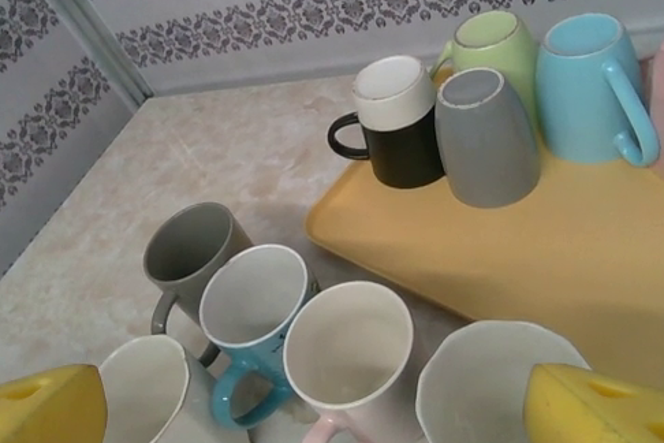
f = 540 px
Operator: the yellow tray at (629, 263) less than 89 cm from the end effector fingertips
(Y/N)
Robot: Y
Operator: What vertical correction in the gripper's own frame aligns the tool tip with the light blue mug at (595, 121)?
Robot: 6.4 cm down
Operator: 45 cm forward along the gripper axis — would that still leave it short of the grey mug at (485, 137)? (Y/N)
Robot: N
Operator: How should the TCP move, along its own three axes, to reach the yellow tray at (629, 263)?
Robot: 22.8 cm right, 14.3 cm down and 25.1 cm forward
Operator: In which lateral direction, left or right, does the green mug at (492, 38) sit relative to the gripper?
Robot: Right
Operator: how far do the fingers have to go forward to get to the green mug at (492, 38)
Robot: 39.7 cm
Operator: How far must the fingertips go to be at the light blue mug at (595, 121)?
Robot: 40.9 cm
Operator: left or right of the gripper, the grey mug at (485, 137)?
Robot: Right
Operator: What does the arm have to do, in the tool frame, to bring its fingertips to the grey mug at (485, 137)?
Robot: 13.6 cm right, 7.4 cm down and 32.4 cm forward
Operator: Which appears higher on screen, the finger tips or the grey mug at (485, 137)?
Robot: The grey mug at (485, 137)
